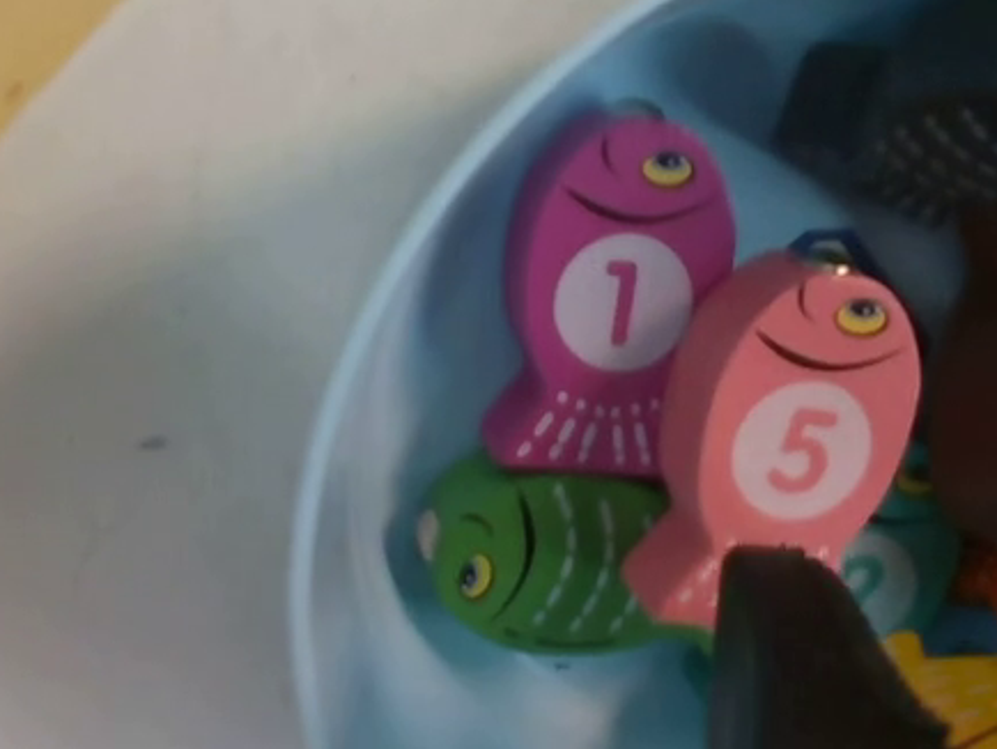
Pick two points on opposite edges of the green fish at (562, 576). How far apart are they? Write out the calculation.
True span: about 1.9 cm
Edges: (550, 653), (580, 476)
Span in the image = sqrt((580 - 550)^2 + (653 - 476)^2) = 180 px
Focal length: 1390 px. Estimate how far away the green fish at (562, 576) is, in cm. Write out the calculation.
Distance = focal length * true span / span in the image = 1390 * 1.9 / 180 = 14.7 cm
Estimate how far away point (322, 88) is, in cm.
16.3
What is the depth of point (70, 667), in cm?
17.5
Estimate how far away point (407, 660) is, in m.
0.156
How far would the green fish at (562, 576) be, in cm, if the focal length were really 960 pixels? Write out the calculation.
Distance = focal length * true span / span in the image = 960 * 1.9 / 180 = 10.1 cm
